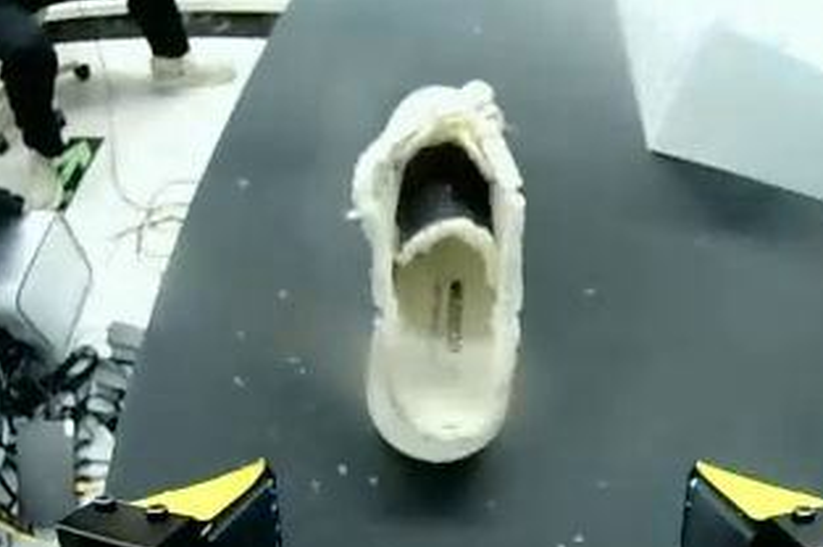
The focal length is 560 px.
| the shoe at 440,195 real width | 3 in |
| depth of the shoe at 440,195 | 12 in |
